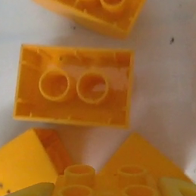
Input: Measure the two-stud brick at x=75, y=85 for me, longest side. (in m)
Output: Approx. 0.047 m
Input: Could you tell me the width of the two-stud brick at x=75, y=85 (m)?
Output: Approx. 0.031 m
Input: How far back from the lens is the two-stud brick at x=75, y=85 (m)?
Output: Approx. 0.125 m
